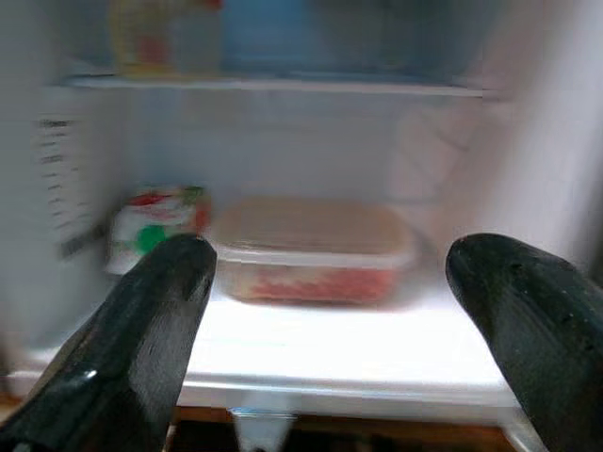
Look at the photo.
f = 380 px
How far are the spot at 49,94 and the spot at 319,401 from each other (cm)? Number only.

29.9

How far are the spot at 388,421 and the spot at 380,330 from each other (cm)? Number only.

7.2

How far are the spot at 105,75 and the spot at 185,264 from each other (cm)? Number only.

29.7

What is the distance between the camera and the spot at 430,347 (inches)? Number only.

12.4

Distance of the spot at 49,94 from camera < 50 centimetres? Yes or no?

Yes.

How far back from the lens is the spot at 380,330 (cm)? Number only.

32.9

